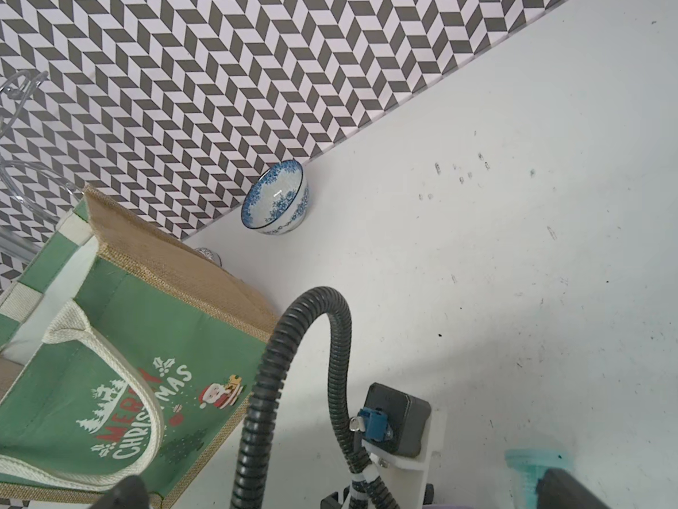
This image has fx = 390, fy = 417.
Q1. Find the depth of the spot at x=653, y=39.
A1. 432 mm.

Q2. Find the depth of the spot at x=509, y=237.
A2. 393 mm.

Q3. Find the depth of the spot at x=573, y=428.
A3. 285 mm.

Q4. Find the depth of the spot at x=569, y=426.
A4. 287 mm.

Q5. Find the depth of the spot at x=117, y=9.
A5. 512 mm.

